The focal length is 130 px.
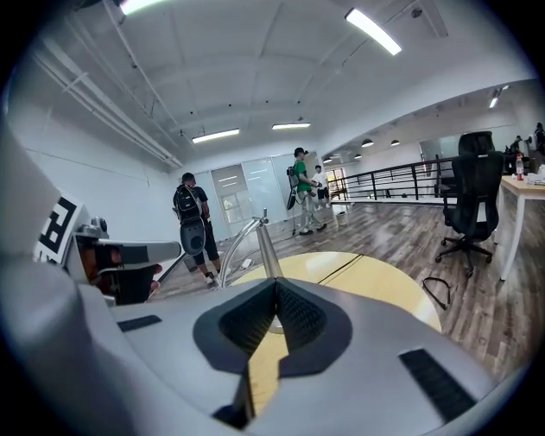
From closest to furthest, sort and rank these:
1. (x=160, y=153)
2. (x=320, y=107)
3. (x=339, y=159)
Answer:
(x=160, y=153) → (x=320, y=107) → (x=339, y=159)

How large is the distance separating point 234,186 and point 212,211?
1157mm

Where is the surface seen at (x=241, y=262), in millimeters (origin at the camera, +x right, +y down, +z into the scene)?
(-556, 805, 2236)

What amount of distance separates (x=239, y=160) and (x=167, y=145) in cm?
244.5

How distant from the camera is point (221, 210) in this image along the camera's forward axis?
420.3 centimetres

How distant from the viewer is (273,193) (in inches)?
179.68

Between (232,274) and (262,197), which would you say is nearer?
(232,274)

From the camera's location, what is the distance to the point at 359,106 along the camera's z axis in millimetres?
2462

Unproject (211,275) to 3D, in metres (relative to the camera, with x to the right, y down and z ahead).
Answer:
(-0.957, 0.907, 1.840)

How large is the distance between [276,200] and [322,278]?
14.160 feet

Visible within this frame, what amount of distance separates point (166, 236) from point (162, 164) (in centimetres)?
232.0

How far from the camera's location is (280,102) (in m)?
3.168

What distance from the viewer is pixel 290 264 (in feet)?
1.685

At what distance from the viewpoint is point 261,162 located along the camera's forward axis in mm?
4386

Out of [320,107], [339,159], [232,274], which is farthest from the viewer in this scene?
[339,159]

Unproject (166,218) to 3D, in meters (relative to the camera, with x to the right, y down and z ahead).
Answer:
(-2.841, 0.040, 2.933)

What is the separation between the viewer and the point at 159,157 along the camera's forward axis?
253.3 cm

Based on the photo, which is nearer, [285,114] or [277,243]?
[277,243]

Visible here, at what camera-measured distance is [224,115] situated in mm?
2902

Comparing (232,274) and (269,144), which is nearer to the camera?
(232,274)

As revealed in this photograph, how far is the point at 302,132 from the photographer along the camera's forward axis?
4593 millimetres

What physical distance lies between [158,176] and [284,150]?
4.253 metres

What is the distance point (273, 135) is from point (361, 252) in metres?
4.729
